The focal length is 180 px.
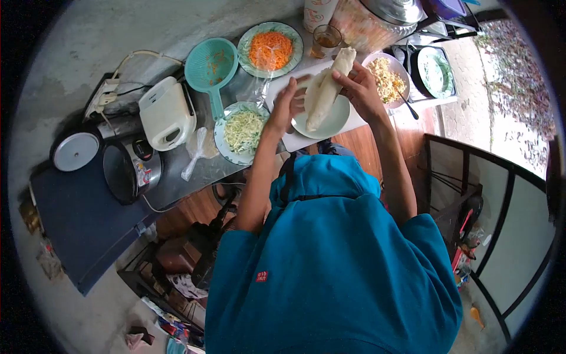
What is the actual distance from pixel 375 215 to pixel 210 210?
5.360ft

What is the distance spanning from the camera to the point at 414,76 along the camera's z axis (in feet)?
1.453

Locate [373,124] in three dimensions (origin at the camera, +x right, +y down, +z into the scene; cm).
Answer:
(17.3, -10.8, 31.0)

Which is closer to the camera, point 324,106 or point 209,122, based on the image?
point 324,106

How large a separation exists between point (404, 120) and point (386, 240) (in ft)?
4.787

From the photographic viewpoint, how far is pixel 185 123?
51.8 cm

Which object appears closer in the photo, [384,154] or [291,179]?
[384,154]

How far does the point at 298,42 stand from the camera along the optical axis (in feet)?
1.505

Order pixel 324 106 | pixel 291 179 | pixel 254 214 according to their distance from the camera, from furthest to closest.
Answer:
pixel 291 179
pixel 254 214
pixel 324 106

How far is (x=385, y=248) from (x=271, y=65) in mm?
563

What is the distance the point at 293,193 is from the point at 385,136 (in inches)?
10.16

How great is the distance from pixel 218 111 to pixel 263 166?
0.276 meters

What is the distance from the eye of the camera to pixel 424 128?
3.967 ft

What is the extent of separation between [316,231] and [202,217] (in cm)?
173.5

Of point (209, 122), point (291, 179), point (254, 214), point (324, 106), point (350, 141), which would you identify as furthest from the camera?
point (350, 141)

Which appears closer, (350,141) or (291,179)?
(291,179)

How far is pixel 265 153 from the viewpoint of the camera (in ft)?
1.197

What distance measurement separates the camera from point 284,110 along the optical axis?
33.2 centimetres

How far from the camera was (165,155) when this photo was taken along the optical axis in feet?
2.067

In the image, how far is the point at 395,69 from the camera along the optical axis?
45.2 centimetres

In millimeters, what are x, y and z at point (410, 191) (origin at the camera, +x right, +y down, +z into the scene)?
(263, 24, 310)

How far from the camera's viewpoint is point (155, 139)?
524 mm

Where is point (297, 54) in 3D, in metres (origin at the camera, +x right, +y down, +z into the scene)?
(0.041, -0.401, 0.478)
